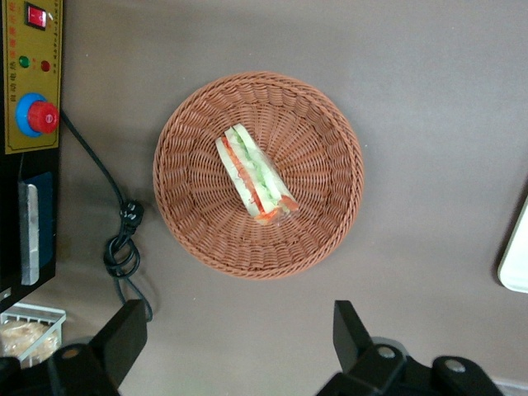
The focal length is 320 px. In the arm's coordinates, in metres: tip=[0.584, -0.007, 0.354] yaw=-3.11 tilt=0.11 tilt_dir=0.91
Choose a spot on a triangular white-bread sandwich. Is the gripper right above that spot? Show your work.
Triangular white-bread sandwich: pixel (254, 174)
Going straight down, the gripper lands at: (267, 200)
Gap right in the image ≈ -0.018 m
Gap up in the image ≈ 0.026 m
Image right, in the arm's axes = (cos(yaw), sin(yaw)) = (cos(-3.11), sin(-3.11)) = (-1.000, -0.032)
Image up, in the arm's axes = (-sin(yaw), cos(yaw)) = (0.032, -1.000)
Move = gap right · image right + gap up · image up = -0.018 · (-1.000, -0.032) + 0.026 · (0.032, -1.000) = (0.019, -0.025) m
Goal = tip + move = (0.584, -0.007) + (0.019, -0.025) = (0.603, -0.032) m
Distance to move = √(0.019² + (-0.025)²) = 0.031 m
Lined up (within 0.02 m)? 0.031 ≥ 0.02, so no
